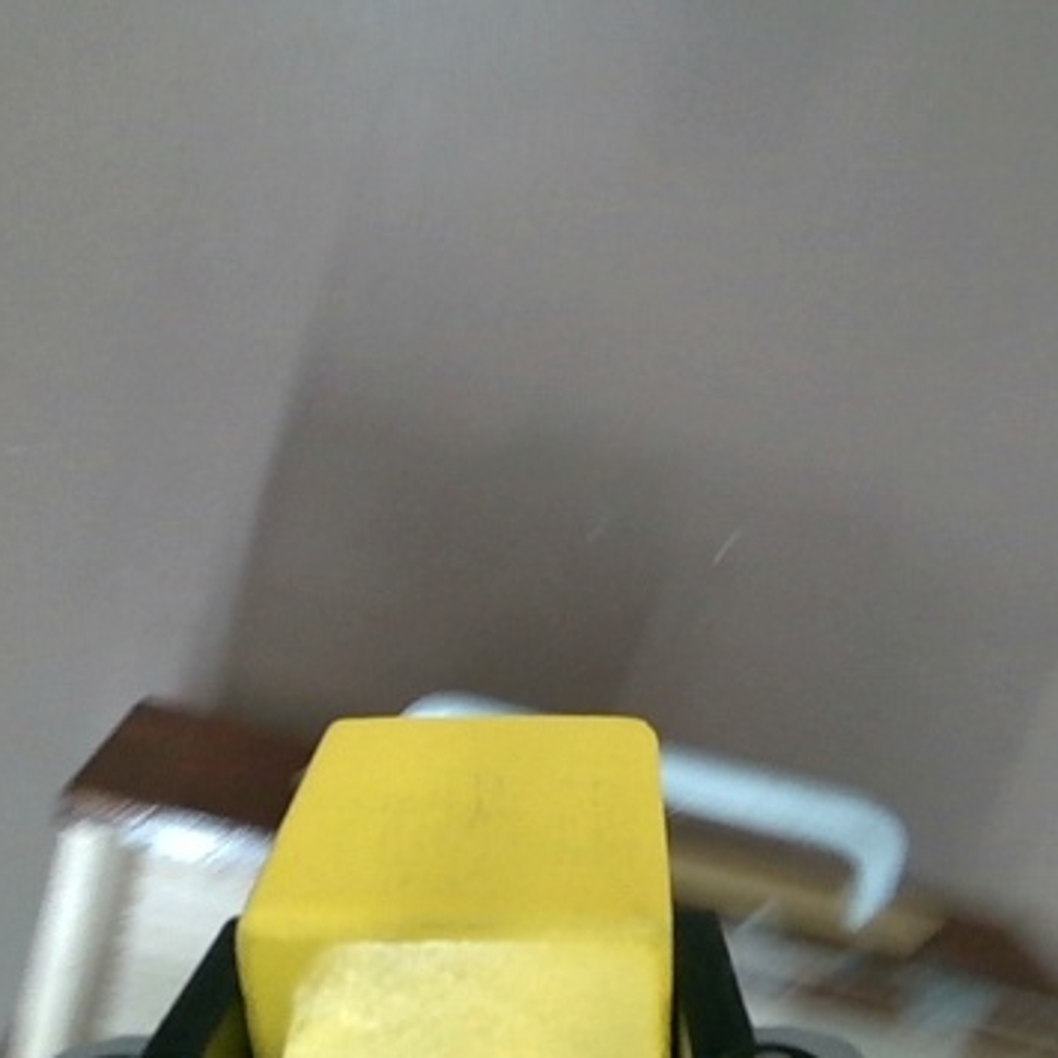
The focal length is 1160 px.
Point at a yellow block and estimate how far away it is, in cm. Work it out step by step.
Location: (457, 922)
Edges: (245, 982), (669, 982)
Apparent size = 669 − 245 = 424 px
True size ≈ 4.9 cm
Distance = focal length × true size / apparent size = 1160 × 4.9 / 424 = 13.4 cm
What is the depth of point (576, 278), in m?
0.45
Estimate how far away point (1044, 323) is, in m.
0.47
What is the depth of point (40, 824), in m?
0.50
